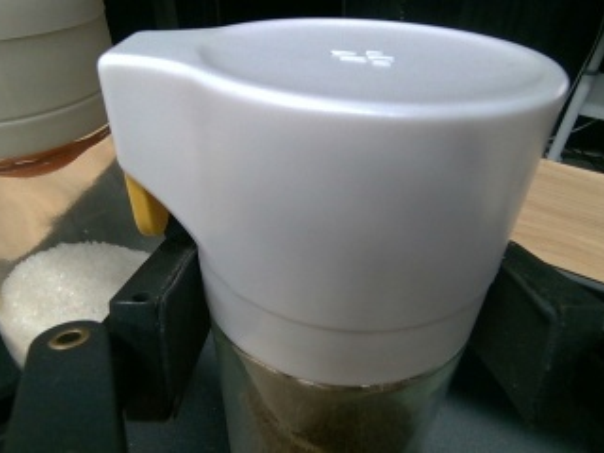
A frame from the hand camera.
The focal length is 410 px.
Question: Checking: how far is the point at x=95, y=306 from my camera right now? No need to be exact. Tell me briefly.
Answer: About 0.12m from the camera.

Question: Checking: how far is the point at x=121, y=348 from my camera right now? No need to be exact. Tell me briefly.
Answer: About 0.07m from the camera.

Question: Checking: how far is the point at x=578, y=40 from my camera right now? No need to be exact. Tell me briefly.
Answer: About 1.46m from the camera.

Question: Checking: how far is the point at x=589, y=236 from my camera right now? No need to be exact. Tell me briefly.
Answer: About 0.26m from the camera.

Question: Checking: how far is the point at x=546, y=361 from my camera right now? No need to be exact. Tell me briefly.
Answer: About 0.07m from the camera.

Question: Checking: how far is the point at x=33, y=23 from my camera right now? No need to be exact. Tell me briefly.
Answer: About 0.08m from the camera.

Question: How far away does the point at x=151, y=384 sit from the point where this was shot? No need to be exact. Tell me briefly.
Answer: Roughly 0.07m from the viewpoint.

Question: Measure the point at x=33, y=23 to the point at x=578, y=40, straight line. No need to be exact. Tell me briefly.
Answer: Looks like 1.83m.

